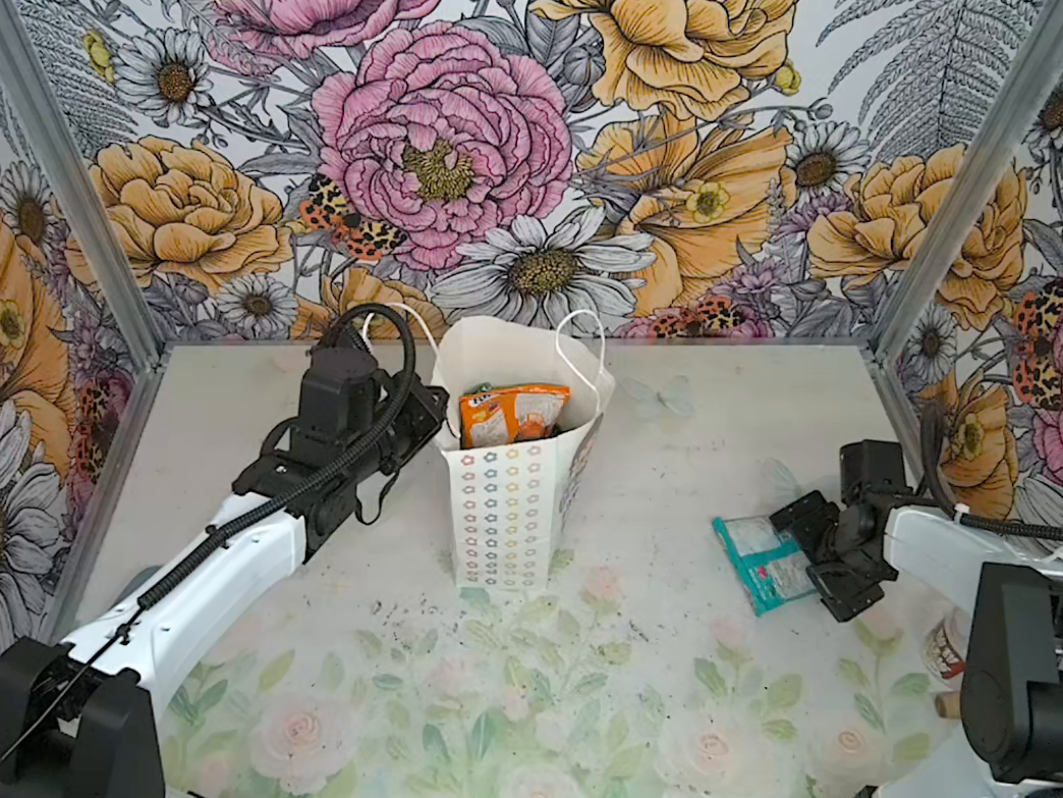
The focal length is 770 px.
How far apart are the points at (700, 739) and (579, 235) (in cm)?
68.1
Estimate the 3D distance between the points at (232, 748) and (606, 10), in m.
0.93
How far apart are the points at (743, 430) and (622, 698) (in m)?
0.48
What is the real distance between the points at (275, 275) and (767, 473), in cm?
77.9
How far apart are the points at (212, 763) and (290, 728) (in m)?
0.09
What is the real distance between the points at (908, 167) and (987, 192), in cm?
10.4
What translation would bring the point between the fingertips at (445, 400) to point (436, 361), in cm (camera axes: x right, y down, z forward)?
-1.0, -4.3, 0.5
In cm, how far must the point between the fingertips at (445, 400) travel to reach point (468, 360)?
11.5
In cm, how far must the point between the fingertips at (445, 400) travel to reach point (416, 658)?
31.4
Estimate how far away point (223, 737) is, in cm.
85.2
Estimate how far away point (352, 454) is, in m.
0.60
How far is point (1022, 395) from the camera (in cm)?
97.4
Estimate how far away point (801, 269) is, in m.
1.18
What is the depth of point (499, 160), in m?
1.03
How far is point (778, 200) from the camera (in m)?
1.08
